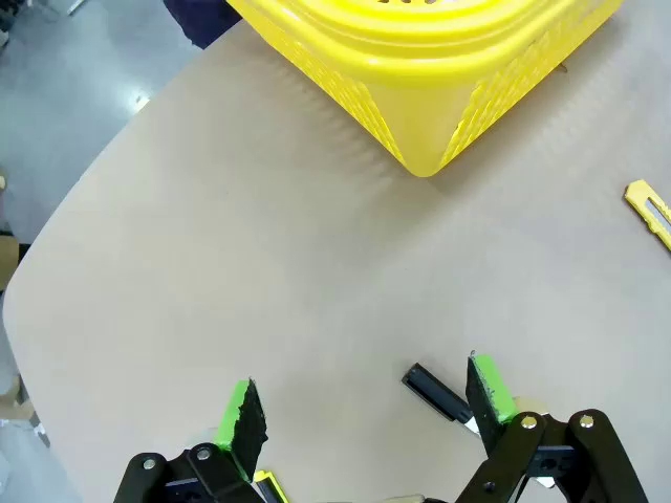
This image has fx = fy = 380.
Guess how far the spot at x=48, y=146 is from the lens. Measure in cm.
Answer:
That's 159.0 cm.
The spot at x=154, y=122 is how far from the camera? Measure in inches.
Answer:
Close to 11.9 in.
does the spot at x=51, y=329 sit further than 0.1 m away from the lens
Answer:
Yep.
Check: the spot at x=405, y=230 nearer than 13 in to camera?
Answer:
Yep.
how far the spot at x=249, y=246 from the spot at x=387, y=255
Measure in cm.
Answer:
Approximately 10.0 cm.
